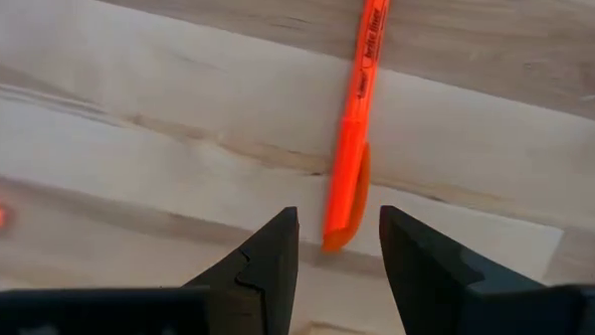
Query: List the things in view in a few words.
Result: orange-red pen-like object, black gripper fingers, wood-look surface, blurry red spot
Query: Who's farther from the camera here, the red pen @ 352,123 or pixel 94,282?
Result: pixel 94,282
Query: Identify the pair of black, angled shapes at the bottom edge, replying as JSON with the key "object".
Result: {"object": "gripper fingers"}
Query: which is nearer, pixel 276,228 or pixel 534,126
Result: pixel 276,228
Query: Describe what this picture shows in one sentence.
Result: A bright orange-red pen-like object with dark lettering lies on a wood-look surface, with two black gripper fingers reaching in from the bottom of the view.
